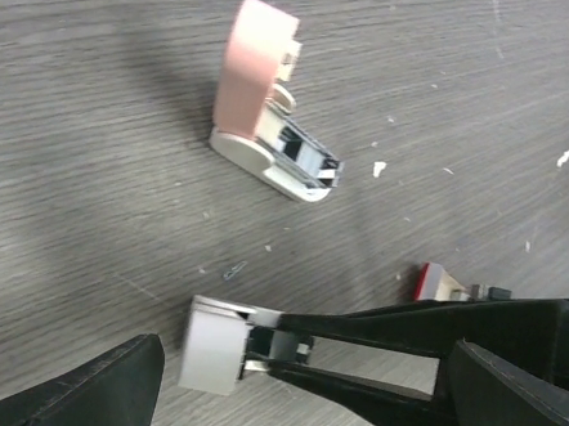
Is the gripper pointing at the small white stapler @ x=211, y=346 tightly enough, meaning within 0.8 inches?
No.
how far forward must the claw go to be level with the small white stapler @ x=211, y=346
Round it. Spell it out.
One inch.
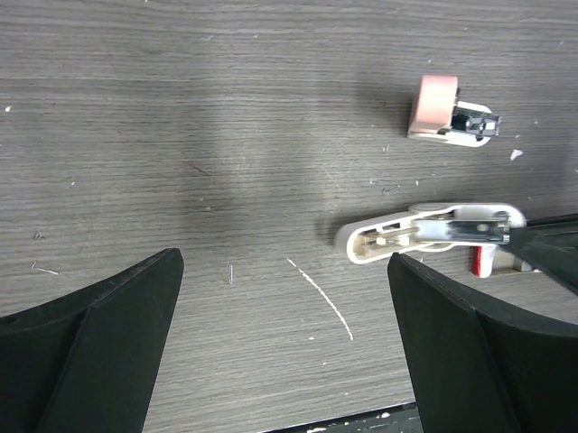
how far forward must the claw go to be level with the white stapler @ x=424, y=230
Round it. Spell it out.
Two inches.
